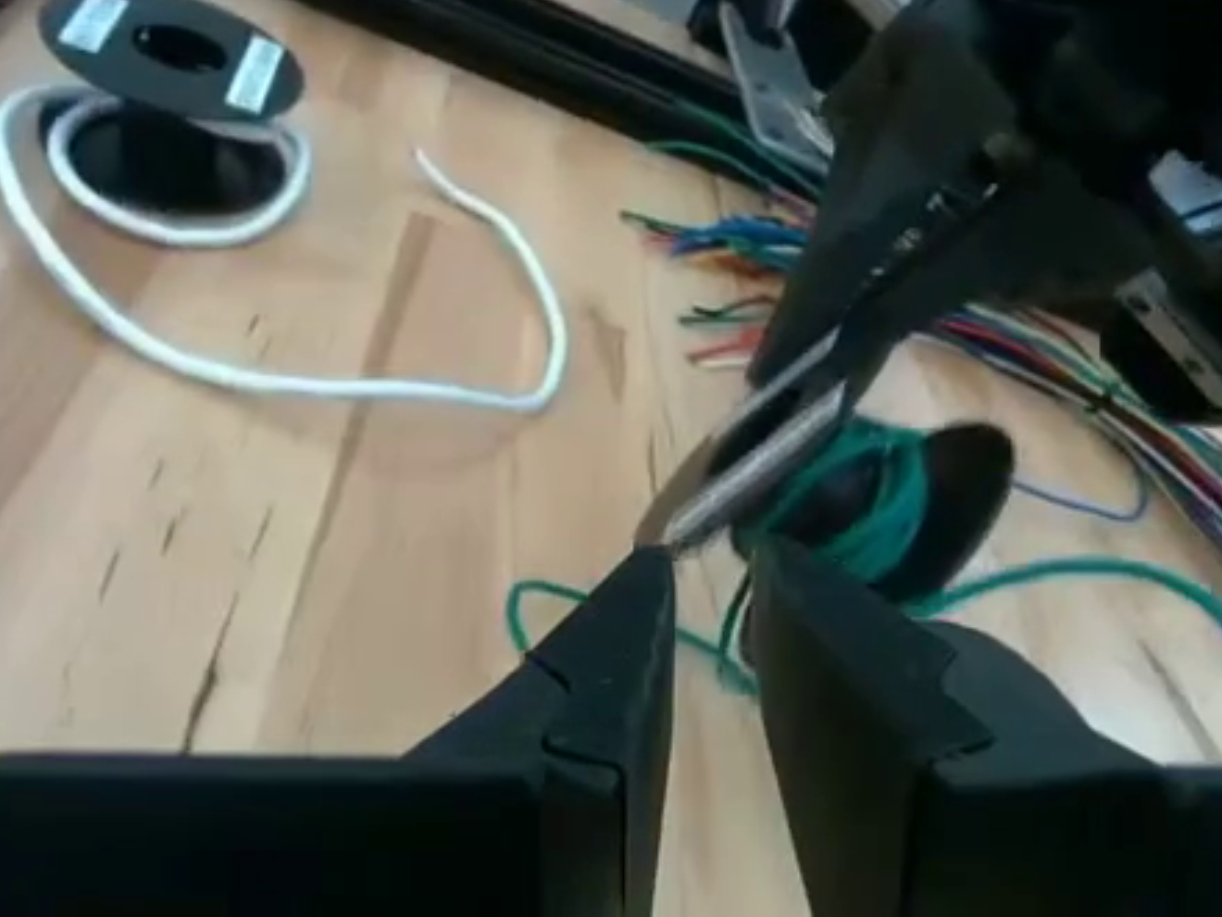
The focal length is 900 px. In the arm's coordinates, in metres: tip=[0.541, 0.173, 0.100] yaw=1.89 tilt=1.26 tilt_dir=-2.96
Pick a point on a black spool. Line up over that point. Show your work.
Black spool: at (154, 45)
Spot straight below the gripper: (491, 903)
Gap right in the image ≈ -0.142 m
Gap up in the image ≈ 0.198 m
Image right, in the arm's axes = (cos(yaw), sin(yaw)) = (cos(1.89), sin(1.89)) = (-0.314, 0.949)
Image up, in the arm's axes = (-sin(yaw), cos(yaw)) = (-0.949, -0.314)
Move = gap right × image right + gap up × image up = -0.142 × (-0.314, 0.949) + 0.198 × (-0.949, -0.314) = (-0.143, -0.197) m
Target = tip + move = (0.541, 0.173) + (-0.143, -0.197) = (0.398, -0.024) m
Distance to move = √((-0.143)² + (-0.197)²) = 0.243 m
Lined up already (within 0.02 m)? 0.243 ≥ 0.02, so no
